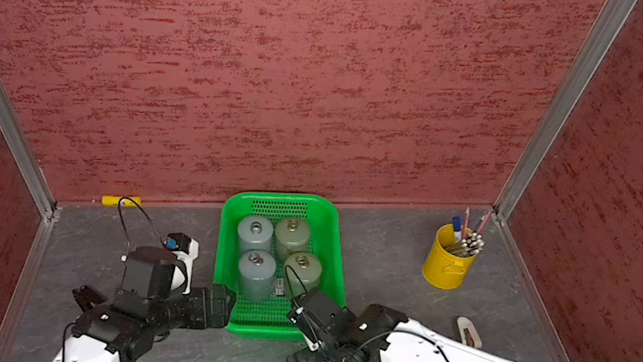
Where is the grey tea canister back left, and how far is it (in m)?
(254, 232), 1.059 m
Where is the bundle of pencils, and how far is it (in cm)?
(467, 242), 94.1 cm
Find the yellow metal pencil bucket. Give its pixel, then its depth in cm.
(443, 268), 101.8 cm
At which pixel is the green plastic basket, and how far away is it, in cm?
(320, 211), 111.1 cm
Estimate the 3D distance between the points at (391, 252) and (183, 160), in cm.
55.0
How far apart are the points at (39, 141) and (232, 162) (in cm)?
45.4
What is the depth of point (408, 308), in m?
1.05
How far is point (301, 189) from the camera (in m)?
1.23
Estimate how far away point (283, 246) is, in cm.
106.9
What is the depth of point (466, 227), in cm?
103.9
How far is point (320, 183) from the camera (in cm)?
122.8
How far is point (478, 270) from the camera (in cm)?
111.0
